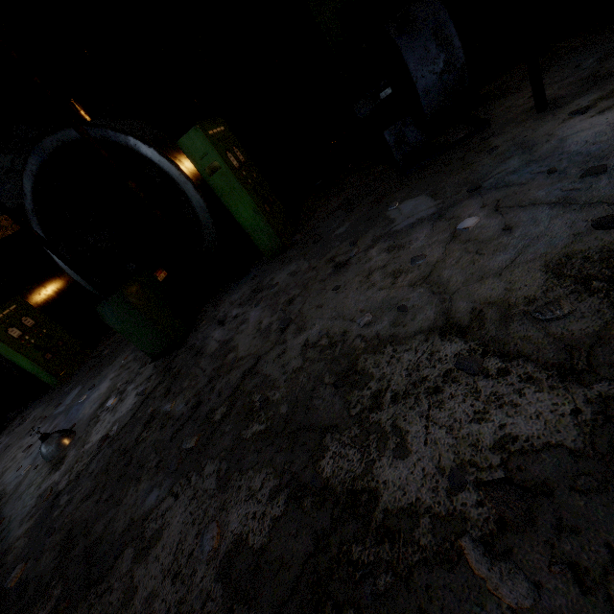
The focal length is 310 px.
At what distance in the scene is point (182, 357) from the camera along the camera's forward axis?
4898mm

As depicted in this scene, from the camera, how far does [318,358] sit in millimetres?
2893

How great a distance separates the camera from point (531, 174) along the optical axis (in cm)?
309

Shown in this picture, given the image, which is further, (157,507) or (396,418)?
(157,507)

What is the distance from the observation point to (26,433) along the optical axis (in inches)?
277

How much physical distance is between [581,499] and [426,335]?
1.25 metres

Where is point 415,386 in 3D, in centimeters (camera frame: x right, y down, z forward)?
(73, 53, 206)

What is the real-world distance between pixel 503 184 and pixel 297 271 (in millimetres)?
2781

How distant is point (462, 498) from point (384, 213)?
12.5 feet

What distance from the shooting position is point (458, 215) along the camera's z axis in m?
3.31

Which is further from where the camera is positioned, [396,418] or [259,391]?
[259,391]

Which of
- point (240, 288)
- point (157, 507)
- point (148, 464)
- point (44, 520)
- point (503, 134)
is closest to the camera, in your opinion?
point (157, 507)

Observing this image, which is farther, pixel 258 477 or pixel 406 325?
pixel 406 325

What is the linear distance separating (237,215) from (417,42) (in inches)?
141

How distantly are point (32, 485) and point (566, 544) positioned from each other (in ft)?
20.9

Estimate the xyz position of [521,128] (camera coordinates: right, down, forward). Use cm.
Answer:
(277, -231, 397)

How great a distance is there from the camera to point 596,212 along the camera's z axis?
2.27m

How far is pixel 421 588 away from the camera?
1.32 m

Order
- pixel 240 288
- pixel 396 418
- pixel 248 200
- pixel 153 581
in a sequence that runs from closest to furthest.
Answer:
pixel 396 418 < pixel 153 581 < pixel 248 200 < pixel 240 288

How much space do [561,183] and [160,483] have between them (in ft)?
14.9

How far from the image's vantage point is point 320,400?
247 centimetres

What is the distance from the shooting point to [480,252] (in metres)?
2.67

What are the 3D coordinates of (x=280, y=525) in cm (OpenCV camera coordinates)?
(-16, 135, 189)
